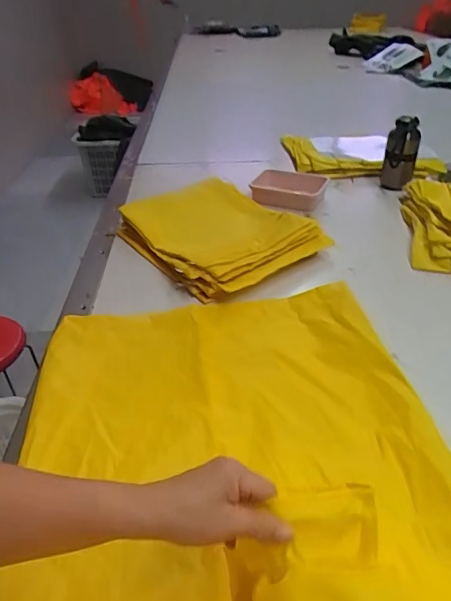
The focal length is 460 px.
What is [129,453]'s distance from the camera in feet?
1.78

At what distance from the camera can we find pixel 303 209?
3.726 ft

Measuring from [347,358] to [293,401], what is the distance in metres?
0.11

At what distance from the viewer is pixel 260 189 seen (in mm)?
1101

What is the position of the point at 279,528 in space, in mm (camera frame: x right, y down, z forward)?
(43, 178, 364)

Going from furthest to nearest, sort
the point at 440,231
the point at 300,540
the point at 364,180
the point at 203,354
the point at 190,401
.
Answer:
the point at 364,180 > the point at 440,231 > the point at 203,354 > the point at 190,401 > the point at 300,540

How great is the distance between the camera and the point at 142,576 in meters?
0.42

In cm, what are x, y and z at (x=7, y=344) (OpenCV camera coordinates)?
(-58.5, 11.9, 124.7)

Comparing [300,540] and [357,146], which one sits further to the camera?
[357,146]

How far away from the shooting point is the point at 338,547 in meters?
0.37

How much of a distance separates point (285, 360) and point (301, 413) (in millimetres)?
100

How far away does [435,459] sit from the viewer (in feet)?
1.68

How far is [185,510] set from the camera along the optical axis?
352 mm

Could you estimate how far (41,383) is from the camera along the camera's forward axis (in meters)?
0.64

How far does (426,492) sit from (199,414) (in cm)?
27.0

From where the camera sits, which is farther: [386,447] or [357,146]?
[357,146]

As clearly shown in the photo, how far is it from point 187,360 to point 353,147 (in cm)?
127.5

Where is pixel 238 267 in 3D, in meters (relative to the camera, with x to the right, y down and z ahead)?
(0.023, -0.058, 0.814)

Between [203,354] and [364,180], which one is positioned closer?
[203,354]

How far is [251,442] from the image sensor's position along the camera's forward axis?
22.00 inches

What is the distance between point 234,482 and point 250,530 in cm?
3.7

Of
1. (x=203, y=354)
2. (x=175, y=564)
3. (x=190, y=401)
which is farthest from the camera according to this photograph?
(x=203, y=354)

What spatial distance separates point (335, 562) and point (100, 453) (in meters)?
0.30
